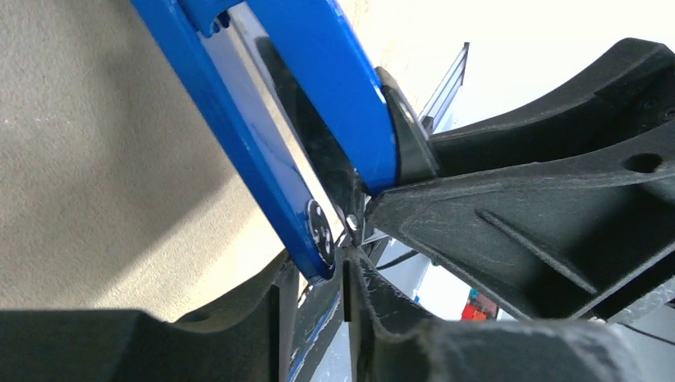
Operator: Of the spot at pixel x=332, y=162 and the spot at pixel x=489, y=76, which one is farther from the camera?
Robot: the spot at pixel x=489, y=76
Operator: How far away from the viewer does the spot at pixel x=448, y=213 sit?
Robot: approx. 11.2 centimeters
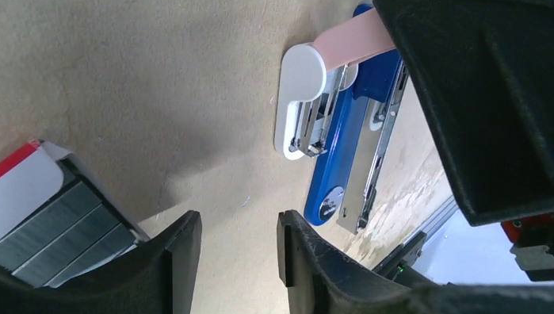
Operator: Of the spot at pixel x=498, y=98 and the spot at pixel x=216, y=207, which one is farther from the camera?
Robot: the spot at pixel x=216, y=207
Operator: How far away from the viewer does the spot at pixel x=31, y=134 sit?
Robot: approx. 9.9 centimeters
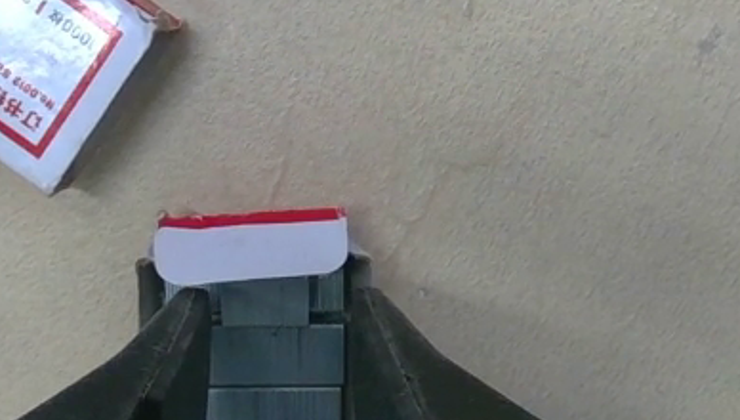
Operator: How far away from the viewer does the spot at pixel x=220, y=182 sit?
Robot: approx. 16.0 centimeters
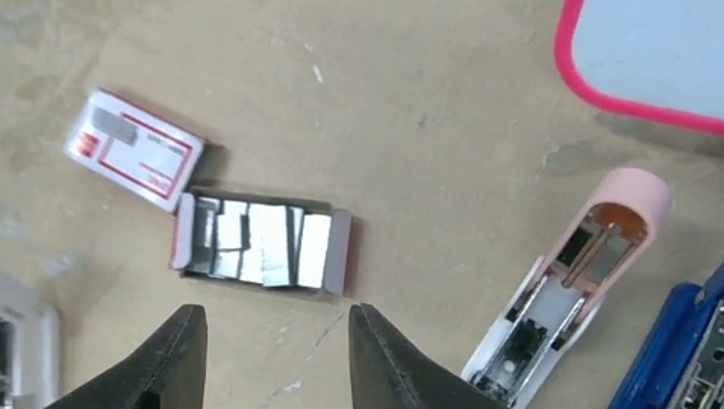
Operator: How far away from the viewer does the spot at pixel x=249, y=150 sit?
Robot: approx. 30.4 centimeters
